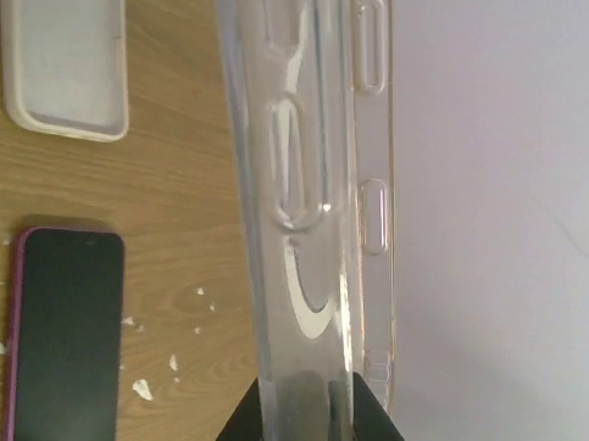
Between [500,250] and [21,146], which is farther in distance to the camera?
[500,250]

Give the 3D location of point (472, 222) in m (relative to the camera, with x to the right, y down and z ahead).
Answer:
(0.259, 0.003, 0.688)

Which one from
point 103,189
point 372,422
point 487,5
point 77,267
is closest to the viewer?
point 372,422

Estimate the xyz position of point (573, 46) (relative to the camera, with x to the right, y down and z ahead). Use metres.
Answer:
(0.380, -0.237, 0.641)

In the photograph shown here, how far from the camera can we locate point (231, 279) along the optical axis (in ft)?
1.442

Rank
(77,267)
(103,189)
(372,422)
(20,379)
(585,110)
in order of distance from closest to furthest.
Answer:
(372,422) → (20,379) → (77,267) → (103,189) → (585,110)

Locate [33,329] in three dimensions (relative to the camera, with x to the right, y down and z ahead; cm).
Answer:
(-13.9, 5.8, 25.4)

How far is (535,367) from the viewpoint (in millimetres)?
648

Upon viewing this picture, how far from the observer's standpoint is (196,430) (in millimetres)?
388

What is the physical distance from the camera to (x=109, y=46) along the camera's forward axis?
31.1 cm

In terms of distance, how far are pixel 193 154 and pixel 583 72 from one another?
0.551m

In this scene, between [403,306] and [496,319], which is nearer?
[496,319]

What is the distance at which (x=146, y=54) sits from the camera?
34.8 centimetres

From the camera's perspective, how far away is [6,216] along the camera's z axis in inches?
9.86

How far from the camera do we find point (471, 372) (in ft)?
2.243

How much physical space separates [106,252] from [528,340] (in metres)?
0.587

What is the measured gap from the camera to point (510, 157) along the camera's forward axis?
67.0 cm

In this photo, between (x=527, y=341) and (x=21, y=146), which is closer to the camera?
(x=21, y=146)

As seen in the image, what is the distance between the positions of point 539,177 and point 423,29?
280 mm

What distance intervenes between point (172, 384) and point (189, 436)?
5.2 cm

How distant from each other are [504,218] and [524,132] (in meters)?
0.124

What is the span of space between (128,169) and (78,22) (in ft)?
0.309

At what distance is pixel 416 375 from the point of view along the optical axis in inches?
28.26
